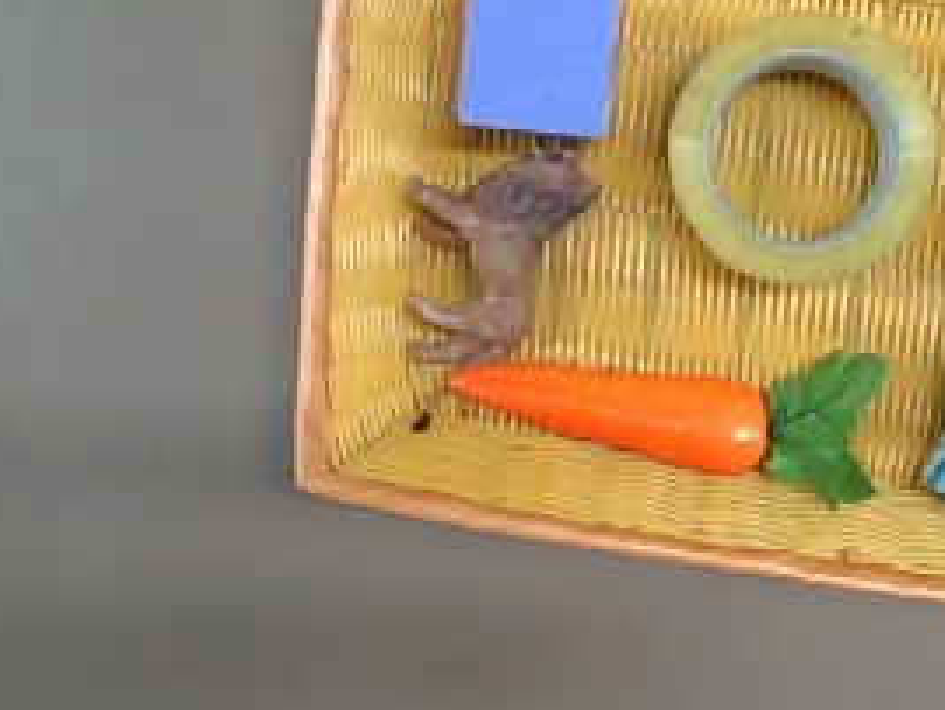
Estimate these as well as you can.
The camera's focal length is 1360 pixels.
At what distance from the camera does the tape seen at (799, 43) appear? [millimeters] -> About 554 millimeters
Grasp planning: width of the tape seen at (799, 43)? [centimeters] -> About 11.0 centimeters
